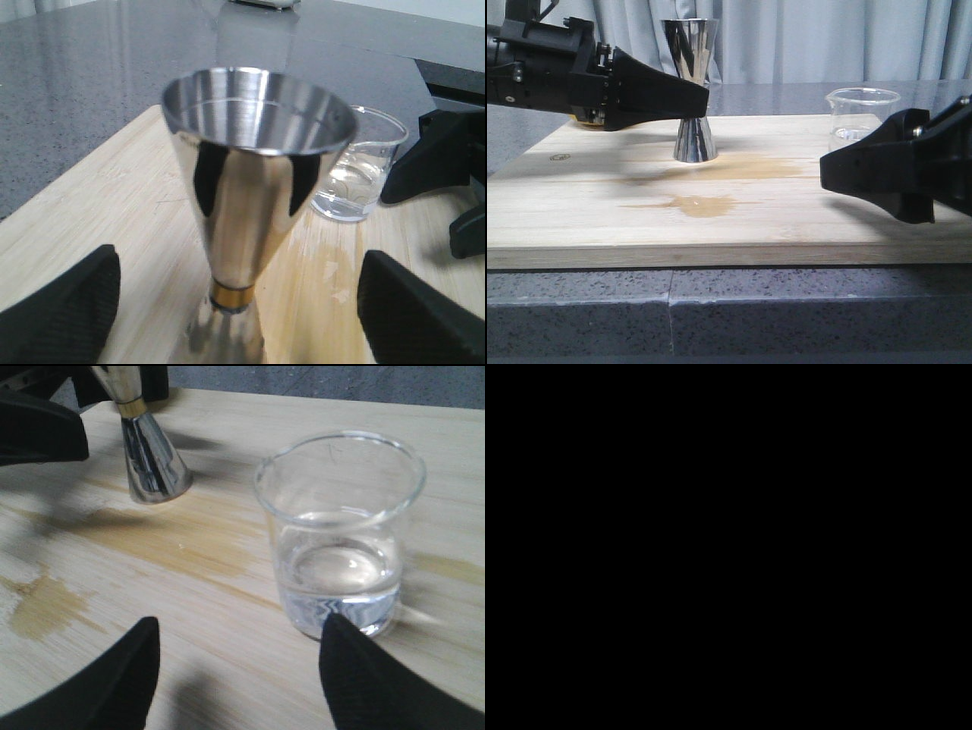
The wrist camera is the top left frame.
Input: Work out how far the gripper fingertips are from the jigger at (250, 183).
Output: 50 mm
